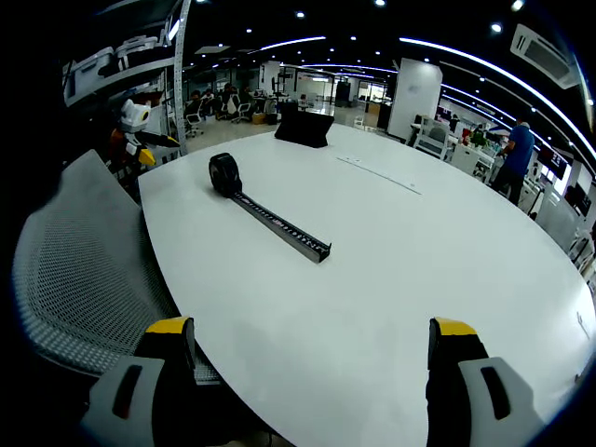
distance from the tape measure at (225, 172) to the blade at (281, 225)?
Around 17.2cm.
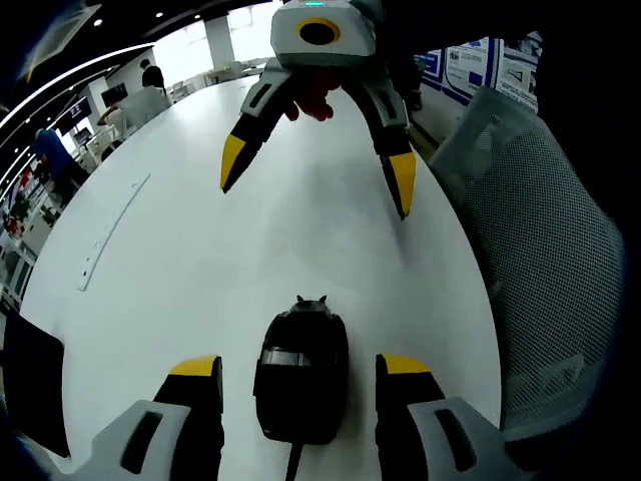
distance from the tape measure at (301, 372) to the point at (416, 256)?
Around 18.8cm.
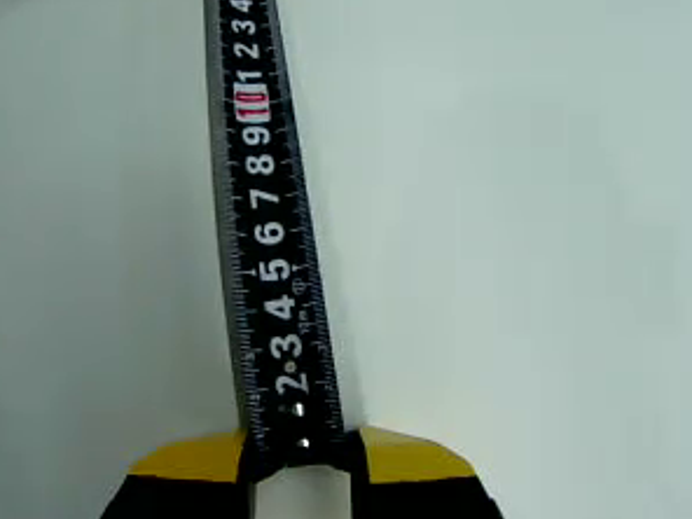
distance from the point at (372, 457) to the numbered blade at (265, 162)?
Around 8.0cm.
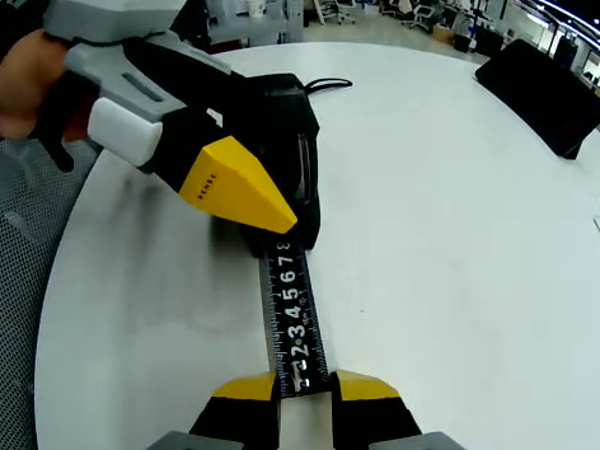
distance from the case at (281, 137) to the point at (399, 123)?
Around 17.9cm.
